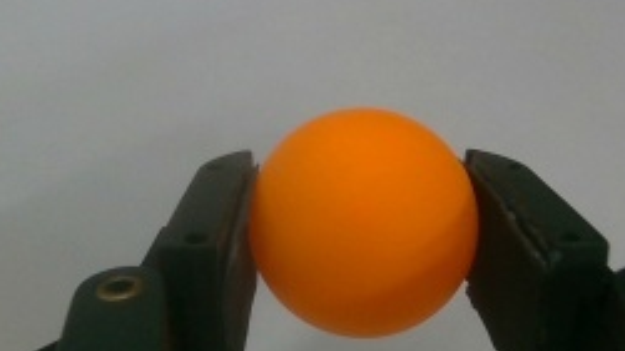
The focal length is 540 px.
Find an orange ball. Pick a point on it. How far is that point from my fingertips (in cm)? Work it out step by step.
Where the fingertips would meet: at (352, 197), depth ≈ 11.4 cm
Orange ball: at (362, 222), depth ≈ 7.2 cm
Forward = object depth - fingertip depth = 7.2 - 11.4 = -4.2 cm
Right of the fingertips ≈ -0.2 cm
Down from the fingertips ≈ 0.1 cm
Distance = √(forward² + right² + down²) = √((-4.2)² + (-0.2)² + 0.1²) = 4.2 cm
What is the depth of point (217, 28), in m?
0.254
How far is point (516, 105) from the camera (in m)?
0.270
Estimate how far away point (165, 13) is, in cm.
25.1
